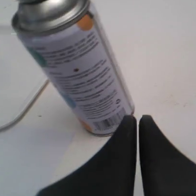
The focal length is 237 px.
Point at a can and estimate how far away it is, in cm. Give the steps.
Location: (71, 66)
Opposite edges: (43, 69), (101, 26)
Size in the image = √((101 − 43)² + (69 − 26)²) = 72 px
Physical size ≈ 5.4 cm
Distance = focal length × physical size ÷ size in the image = 237 × 5.4 ÷ 72 = 17.8 cm
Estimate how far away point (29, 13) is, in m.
0.15
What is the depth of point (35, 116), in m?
0.28
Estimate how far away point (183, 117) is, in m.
0.24
